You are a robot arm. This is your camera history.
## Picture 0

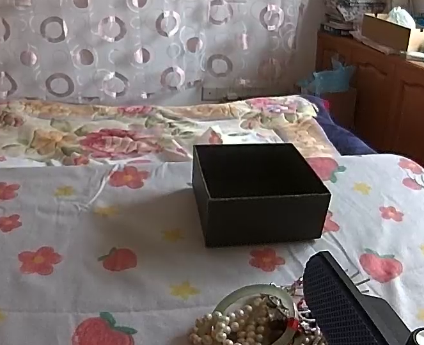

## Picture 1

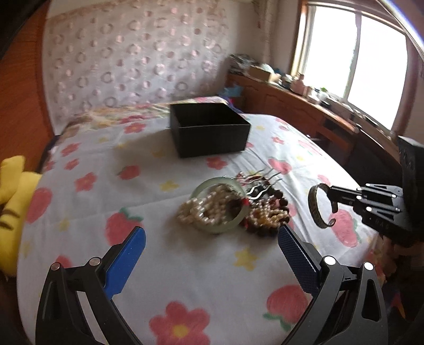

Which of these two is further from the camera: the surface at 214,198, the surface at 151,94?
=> surface at 151,94
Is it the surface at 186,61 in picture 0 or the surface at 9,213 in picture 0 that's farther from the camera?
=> surface at 186,61 in picture 0
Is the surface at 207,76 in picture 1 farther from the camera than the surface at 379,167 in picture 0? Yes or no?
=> Yes
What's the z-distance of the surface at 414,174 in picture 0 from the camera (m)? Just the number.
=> 0.559
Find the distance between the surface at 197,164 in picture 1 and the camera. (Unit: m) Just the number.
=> 0.263
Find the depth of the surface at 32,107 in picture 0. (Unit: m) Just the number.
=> 1.373
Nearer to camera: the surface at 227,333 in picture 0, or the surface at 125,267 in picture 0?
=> surface at 227,333 in picture 0
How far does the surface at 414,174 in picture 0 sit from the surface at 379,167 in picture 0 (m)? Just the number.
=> 0.059
